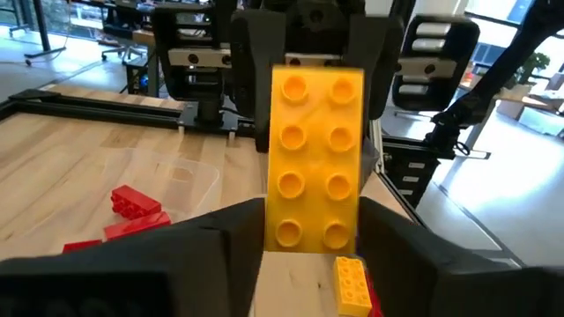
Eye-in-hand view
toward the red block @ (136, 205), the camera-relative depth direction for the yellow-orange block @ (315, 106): farther
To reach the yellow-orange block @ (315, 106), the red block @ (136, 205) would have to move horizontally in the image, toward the right.
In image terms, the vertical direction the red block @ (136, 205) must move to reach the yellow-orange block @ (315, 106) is up.
